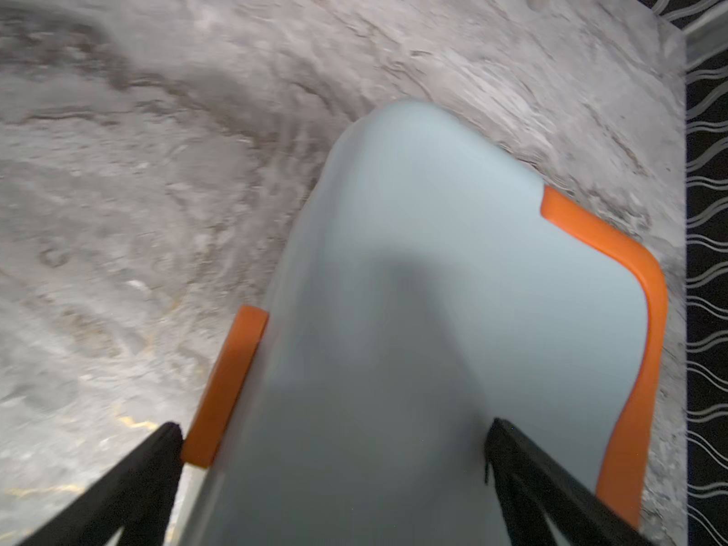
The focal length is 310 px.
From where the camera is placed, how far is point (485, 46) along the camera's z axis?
0.33 m

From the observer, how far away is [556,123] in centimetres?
36.6

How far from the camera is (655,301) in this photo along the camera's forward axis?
0.439ft

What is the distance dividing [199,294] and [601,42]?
552mm

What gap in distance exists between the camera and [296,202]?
9.47 inches

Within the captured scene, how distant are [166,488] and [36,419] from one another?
16.6cm

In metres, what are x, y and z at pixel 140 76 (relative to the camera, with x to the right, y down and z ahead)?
(-0.161, -0.132, 0.204)

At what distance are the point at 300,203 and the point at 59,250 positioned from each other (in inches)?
6.30

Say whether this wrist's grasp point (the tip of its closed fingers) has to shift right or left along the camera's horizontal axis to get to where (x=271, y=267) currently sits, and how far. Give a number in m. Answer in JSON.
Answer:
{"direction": "left", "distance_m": 0.065}

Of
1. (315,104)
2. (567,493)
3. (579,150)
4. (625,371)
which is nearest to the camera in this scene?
(567,493)

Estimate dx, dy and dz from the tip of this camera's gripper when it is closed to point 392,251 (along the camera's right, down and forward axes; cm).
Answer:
(1.6, -5.6, 0.5)

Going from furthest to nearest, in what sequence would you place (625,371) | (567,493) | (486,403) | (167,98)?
(167,98)
(625,371)
(486,403)
(567,493)

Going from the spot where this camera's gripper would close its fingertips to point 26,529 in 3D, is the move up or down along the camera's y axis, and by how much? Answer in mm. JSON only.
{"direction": "down", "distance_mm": 90}

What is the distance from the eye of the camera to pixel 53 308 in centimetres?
17.5

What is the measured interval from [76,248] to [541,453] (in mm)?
257

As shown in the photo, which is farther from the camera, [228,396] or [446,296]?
[446,296]

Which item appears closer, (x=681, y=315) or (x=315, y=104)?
(x=315, y=104)

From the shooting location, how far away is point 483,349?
106 mm

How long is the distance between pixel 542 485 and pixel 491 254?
64 mm

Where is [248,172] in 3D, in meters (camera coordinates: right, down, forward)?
(-0.090, -0.072, 0.228)

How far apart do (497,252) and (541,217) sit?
0.03m

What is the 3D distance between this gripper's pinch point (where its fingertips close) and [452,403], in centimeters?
3.6

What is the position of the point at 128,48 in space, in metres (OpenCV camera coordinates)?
(-0.168, -0.149, 0.202)

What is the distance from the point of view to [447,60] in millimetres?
312

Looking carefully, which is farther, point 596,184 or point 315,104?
point 596,184

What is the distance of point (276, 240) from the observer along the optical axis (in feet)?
0.76

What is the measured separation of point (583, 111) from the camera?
386mm
